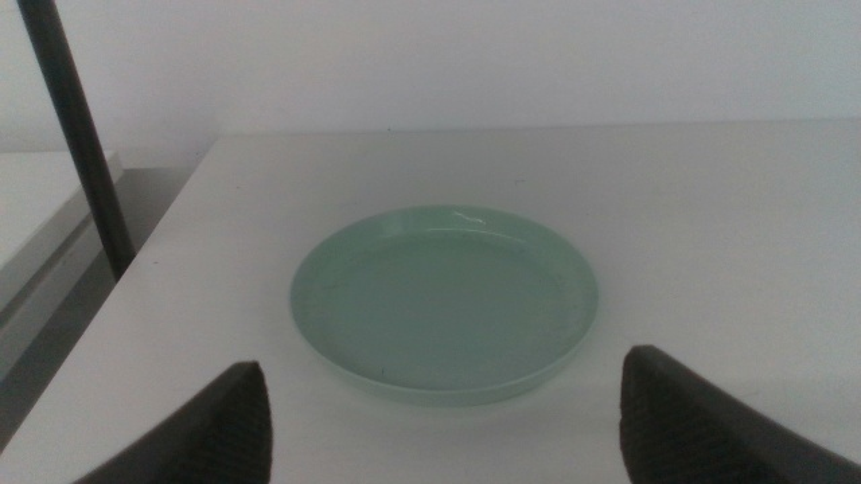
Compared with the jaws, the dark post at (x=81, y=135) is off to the left.
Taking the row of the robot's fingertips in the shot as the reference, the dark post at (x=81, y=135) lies above it.
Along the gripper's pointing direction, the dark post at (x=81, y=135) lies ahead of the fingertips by 29.1 cm.
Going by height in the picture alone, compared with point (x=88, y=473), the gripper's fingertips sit higher.
